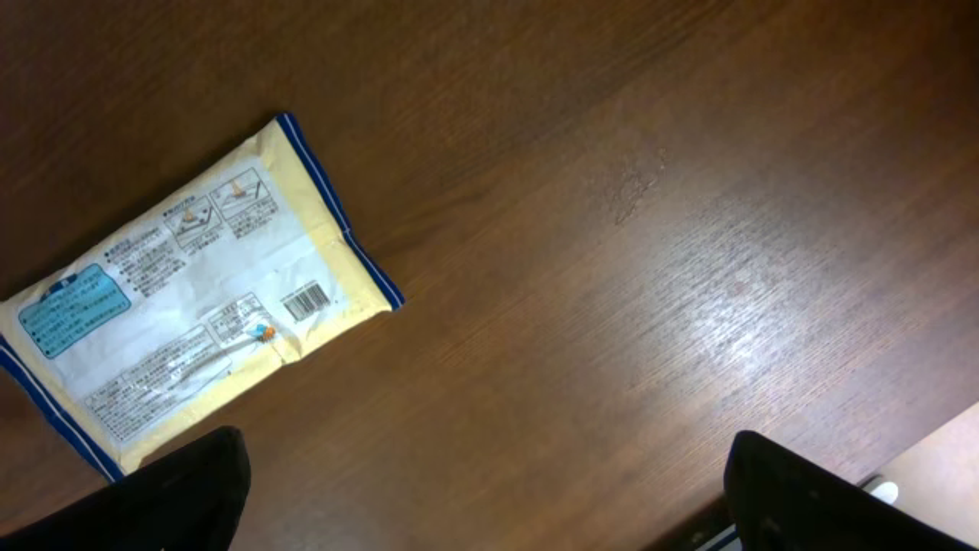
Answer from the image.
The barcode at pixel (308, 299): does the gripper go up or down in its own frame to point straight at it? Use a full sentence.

In the tool frame, pointing straight at the barcode at pixel (308, 299) requires the gripper to move down.

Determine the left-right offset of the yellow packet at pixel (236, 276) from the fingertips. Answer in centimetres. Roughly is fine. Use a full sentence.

The lateral move that lines the hand up with the yellow packet at pixel (236, 276) is 15 centimetres to the left.

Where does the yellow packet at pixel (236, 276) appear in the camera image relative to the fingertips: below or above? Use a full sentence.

In the camera image, the yellow packet at pixel (236, 276) is above the fingertips.

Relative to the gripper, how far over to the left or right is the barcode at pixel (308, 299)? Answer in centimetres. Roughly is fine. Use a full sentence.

The TCP must translate sideways to align with the barcode at pixel (308, 299), by 11 centimetres to the left.

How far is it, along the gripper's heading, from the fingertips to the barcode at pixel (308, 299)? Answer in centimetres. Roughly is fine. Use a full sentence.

The forward distance from the fingertips along the tool axis to the barcode at pixel (308, 299) is 20 centimetres.

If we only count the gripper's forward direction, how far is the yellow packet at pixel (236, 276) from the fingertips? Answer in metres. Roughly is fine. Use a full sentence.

Ignoring sideways offset, the yellow packet at pixel (236, 276) is ahead of the fingertips along the gripper's axis by 0.20 metres.

